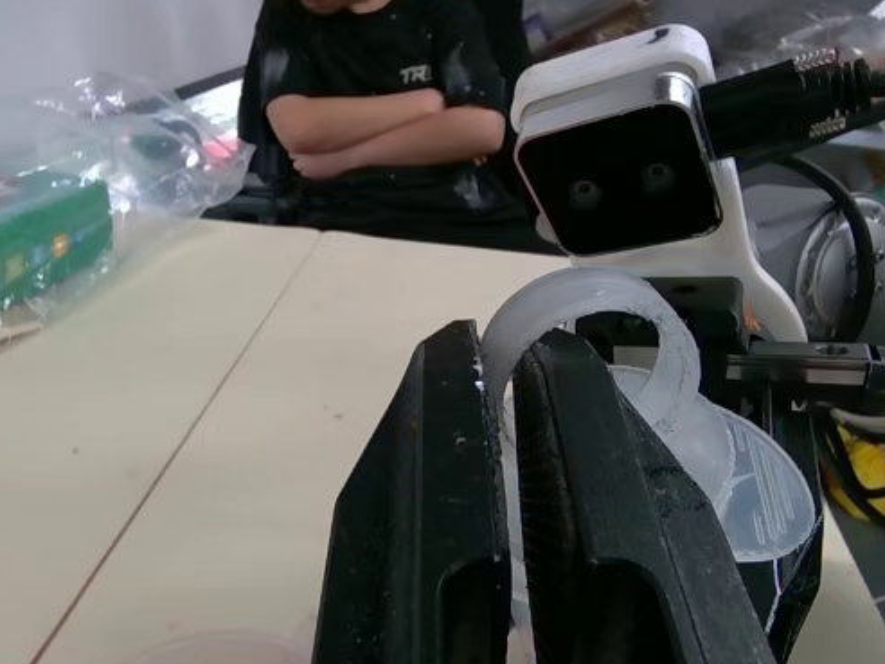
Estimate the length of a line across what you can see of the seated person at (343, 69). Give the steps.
Real span ~ 35.7 cm
Endpoints: (263, 92), (483, 31)
Span in pixels = sqrt((483 - 263)**2 + (92 - 31)**2) = 228 px
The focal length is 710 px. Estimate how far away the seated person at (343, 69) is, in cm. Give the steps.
Depth = focal length * real span / span in pixels = 710 * 35.7 / 228 = 111.2 cm
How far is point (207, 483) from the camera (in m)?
0.391
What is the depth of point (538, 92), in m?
0.166
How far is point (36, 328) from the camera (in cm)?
51.4
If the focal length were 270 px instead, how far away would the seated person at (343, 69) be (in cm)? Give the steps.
Depth = focal length * real span / span in pixels = 270 * 35.7 / 228 = 42.3 cm
